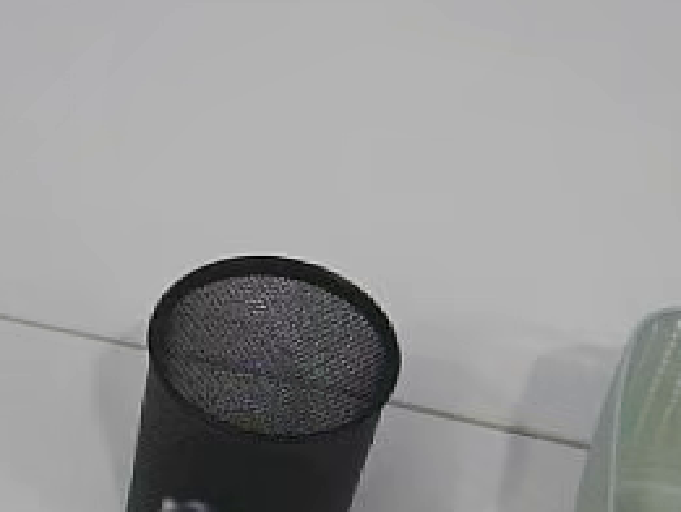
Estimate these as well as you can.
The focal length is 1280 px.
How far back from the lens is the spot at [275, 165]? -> about 660 mm
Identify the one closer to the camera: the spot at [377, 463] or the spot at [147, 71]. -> the spot at [377, 463]
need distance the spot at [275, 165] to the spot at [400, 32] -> about 156 mm
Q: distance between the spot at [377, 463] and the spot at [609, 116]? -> about 312 mm
